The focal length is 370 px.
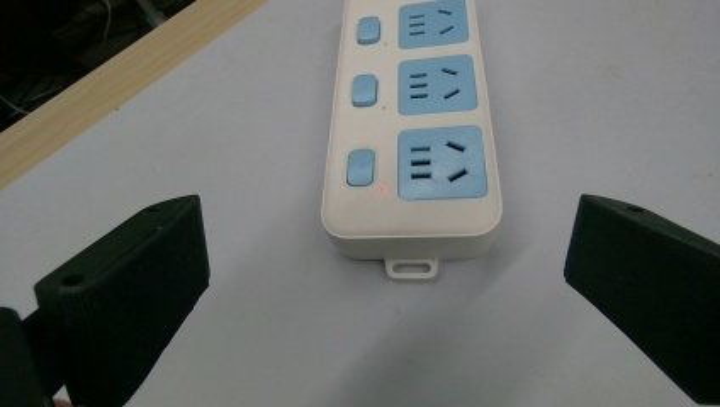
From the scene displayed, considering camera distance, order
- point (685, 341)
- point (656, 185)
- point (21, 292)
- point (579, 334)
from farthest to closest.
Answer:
1. point (21, 292)
2. point (656, 185)
3. point (579, 334)
4. point (685, 341)

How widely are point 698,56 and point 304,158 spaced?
0.206 meters

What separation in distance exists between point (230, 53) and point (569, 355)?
264 mm

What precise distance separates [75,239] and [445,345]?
20.7cm

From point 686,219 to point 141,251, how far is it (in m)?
0.192

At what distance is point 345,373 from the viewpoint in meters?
0.147

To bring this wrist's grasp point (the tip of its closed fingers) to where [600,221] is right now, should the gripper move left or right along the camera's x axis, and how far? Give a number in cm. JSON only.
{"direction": "right", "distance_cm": 4.4}

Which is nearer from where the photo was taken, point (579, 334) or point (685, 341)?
point (685, 341)

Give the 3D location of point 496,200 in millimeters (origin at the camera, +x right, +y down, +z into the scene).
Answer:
(51, -1, 138)

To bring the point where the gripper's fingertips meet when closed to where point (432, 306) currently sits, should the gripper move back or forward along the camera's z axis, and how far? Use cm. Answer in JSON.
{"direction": "forward", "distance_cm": 3.9}

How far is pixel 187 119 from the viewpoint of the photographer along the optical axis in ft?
0.767

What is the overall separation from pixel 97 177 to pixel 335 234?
0.572 ft

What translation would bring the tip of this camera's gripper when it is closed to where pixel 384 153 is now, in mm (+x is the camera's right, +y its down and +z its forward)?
(1, -29, 44)

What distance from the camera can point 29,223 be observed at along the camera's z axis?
0.718ft

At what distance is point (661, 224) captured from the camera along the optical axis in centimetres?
7.3

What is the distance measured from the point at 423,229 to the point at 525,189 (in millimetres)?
62

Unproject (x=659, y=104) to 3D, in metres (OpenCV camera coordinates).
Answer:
(0.144, -0.048, 0.175)

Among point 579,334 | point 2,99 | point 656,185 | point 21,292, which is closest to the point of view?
point 579,334

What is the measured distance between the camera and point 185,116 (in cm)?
23.6

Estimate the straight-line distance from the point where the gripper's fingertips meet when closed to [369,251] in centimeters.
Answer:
4.3

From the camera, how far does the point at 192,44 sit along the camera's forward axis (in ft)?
1.006

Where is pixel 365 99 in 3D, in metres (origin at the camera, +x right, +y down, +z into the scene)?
(0.003, -0.049, 0.171)

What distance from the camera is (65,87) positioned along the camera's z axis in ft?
4.215

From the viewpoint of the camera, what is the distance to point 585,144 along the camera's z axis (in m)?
0.173

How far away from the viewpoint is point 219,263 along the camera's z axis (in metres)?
0.181

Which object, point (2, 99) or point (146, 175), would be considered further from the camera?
point (2, 99)

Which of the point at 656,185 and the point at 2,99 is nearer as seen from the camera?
the point at 656,185
